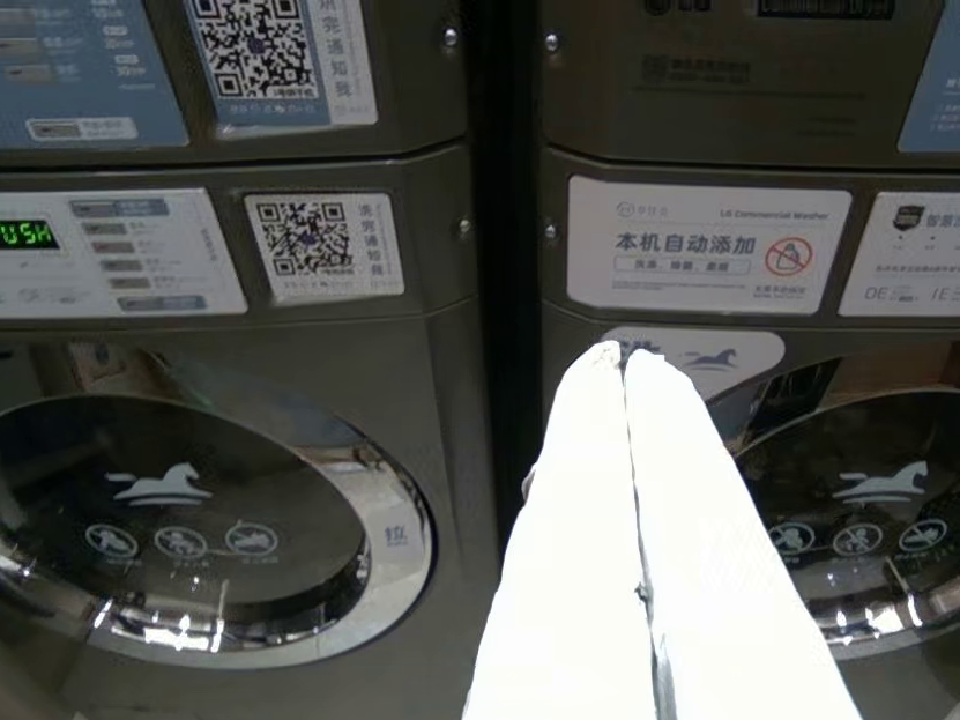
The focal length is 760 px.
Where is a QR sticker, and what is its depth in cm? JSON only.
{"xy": [257, 50], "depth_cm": 45.0}
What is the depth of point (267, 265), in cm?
56.1
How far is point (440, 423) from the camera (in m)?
0.710
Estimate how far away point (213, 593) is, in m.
0.898
